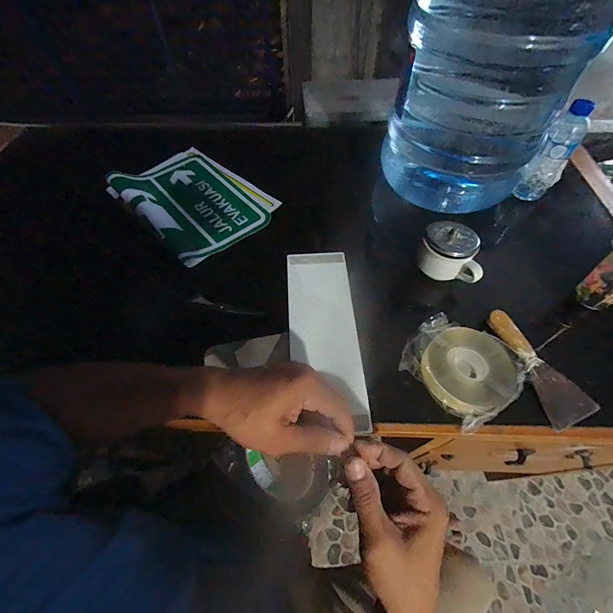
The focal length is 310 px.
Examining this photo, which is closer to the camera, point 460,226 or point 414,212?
point 460,226

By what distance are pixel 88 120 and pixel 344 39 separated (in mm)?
666

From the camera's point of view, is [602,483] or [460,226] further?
[602,483]

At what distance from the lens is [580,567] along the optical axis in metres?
0.897

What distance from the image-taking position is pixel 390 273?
847mm

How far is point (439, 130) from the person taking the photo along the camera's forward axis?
20.77 inches

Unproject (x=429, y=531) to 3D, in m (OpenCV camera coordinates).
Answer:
(0.098, 0.178, 0.245)

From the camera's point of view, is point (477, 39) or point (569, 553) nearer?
point (477, 39)

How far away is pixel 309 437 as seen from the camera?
0.272 m

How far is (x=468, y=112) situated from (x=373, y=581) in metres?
0.617

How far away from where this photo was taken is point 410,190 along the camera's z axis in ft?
2.084

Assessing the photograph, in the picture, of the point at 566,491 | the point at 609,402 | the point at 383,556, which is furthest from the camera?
the point at 566,491

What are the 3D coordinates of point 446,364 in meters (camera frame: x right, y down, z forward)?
(0.184, 0.076, 0.405)

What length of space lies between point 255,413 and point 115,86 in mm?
568

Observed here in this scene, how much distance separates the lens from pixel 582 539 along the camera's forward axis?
927mm

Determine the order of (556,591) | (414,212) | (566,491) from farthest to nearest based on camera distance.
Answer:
(566,491)
(556,591)
(414,212)

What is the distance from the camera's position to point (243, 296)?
0.947 m

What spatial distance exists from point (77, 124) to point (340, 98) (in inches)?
26.55

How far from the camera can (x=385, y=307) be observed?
2.840 feet

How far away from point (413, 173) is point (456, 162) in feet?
0.258

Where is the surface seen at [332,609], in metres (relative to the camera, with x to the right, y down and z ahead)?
(0.038, 0.447, 0.455)

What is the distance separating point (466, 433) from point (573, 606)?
0.974 metres

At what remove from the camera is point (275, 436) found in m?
0.259
